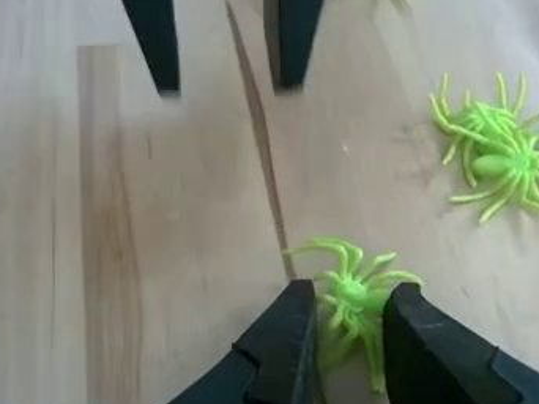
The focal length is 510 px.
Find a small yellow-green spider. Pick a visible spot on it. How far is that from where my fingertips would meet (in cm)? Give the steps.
Where the fingertips would meet: at (360, 311), depth ≈ 10.9 cm
Small yellow-green spider: at (347, 288), depth ≈ 10.7 cm
Forward = object depth - fingertip depth = 10.7 - 10.9 = -0.2 cm
Right of the fingertips ≈ -0.3 cm
Down from the fingertips ≈ -0.5 cm
Total distance = √(forward² + right² + down²) = √((-0.2)² + (-0.3)² + (-0.5)²) = 0.6 cm
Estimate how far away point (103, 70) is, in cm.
13.6
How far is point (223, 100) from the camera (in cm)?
13.5
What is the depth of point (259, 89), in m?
0.14
